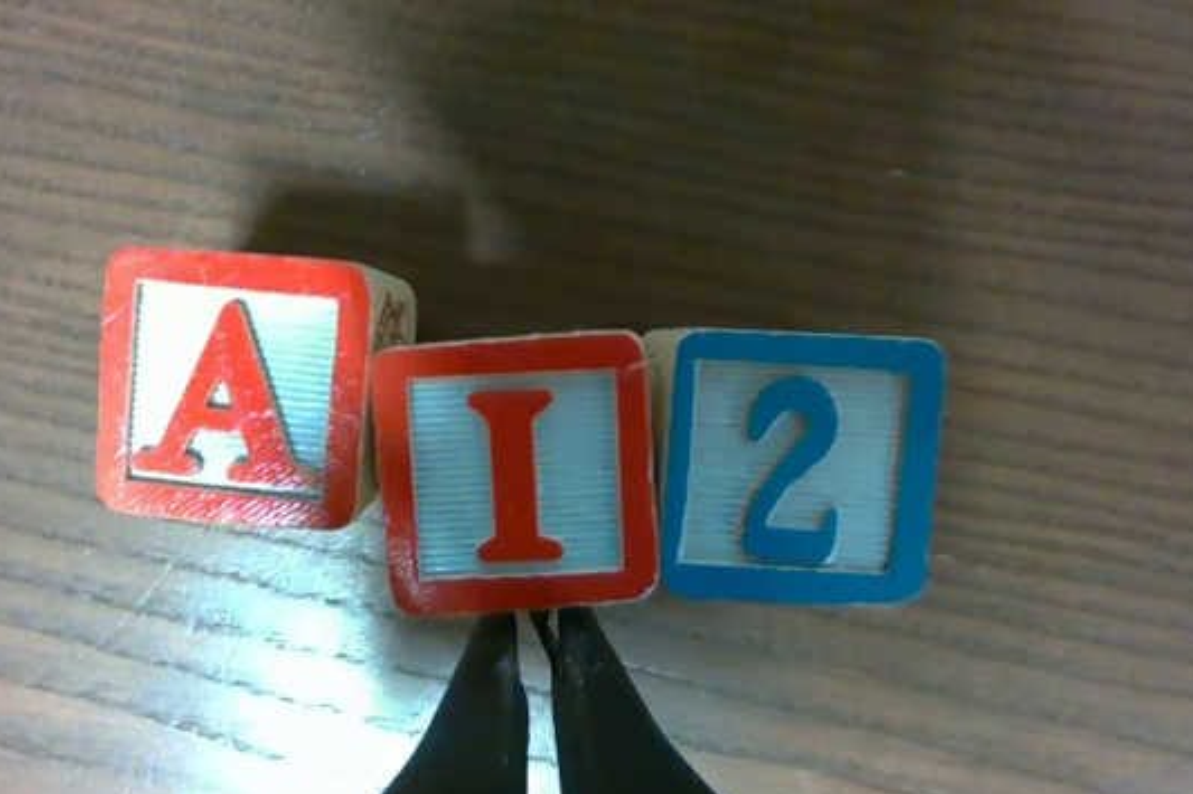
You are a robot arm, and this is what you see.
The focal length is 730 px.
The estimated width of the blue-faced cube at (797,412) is 3 cm.
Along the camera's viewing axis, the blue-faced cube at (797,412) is 8 cm out.
